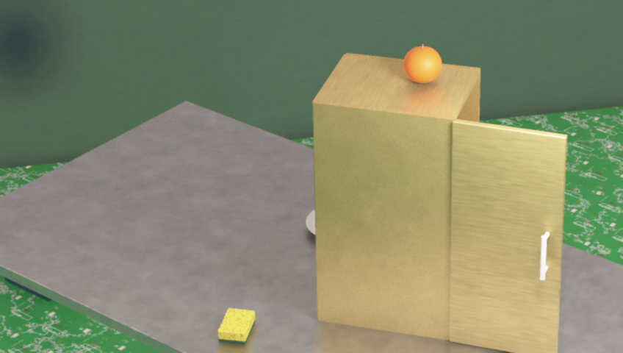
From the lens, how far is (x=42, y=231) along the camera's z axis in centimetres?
478.3

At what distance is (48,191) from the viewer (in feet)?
16.250

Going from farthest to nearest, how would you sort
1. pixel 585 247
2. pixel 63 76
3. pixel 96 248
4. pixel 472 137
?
pixel 63 76 → pixel 585 247 → pixel 96 248 → pixel 472 137

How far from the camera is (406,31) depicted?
273.62 inches

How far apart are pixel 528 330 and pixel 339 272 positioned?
1.400 ft

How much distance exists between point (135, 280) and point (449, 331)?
751 mm

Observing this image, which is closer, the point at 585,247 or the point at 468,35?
the point at 585,247

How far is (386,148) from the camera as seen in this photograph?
4.156 m

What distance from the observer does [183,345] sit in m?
4.342

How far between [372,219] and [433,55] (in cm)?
37.0

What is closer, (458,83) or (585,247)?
(458,83)

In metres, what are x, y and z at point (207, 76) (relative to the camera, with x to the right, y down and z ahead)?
(-0.358, -0.343, 6.901)

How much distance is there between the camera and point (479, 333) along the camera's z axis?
14.081ft

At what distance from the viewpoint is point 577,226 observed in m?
6.501

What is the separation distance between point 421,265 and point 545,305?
27.7 cm

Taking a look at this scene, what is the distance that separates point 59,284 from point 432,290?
34.68 inches

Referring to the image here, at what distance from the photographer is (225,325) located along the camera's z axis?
4355 mm

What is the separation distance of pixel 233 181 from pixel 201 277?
45.6cm

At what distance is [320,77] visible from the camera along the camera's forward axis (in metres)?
6.978

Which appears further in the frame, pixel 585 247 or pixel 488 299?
pixel 585 247

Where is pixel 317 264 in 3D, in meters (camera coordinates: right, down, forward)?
(0.012, 0.191, 4.346)

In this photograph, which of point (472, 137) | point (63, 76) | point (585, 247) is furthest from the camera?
point (63, 76)

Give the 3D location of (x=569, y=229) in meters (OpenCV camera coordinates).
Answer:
(0.837, 0.170, 6.490)
